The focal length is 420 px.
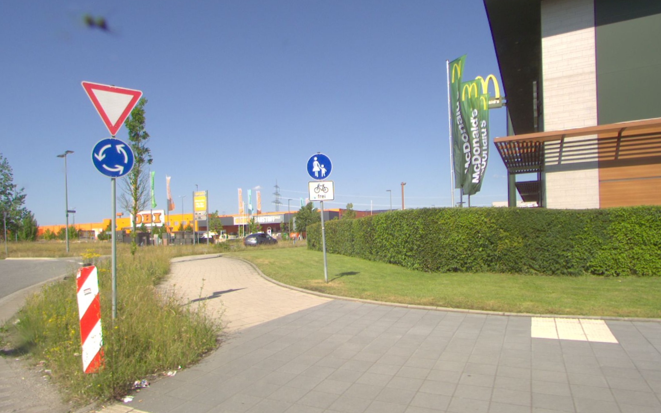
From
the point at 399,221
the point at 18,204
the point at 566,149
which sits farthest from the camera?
the point at 18,204

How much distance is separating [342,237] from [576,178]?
9298mm

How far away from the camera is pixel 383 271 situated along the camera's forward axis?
12.2 meters

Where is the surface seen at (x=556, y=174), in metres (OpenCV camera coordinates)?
(7.90, -1.07, 14.92)

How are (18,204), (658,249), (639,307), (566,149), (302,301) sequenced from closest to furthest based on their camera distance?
(639,307) < (302,301) < (658,249) < (566,149) < (18,204)

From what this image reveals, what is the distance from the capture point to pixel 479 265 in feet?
34.9

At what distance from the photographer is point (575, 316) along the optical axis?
19.6 ft

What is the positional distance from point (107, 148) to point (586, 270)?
389 inches

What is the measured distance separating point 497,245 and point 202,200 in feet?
163

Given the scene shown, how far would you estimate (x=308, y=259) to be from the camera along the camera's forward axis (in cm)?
1683

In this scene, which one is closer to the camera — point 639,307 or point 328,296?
point 639,307

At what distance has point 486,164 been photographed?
28.8 m

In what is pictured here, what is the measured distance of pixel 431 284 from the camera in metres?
9.24

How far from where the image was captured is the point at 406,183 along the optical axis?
42917mm

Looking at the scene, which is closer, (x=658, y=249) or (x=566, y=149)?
(x=658, y=249)

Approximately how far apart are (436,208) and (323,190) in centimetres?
344

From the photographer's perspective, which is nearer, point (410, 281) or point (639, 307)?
point (639, 307)

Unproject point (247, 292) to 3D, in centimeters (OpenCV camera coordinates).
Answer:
(-181, 181, 907)

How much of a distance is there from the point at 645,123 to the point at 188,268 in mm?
15565

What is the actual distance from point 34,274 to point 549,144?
18.0 meters

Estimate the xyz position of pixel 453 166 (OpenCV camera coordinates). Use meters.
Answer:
(6.84, -2.12, 23.53)

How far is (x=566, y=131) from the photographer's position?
1394cm

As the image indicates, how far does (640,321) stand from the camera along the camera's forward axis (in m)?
5.57
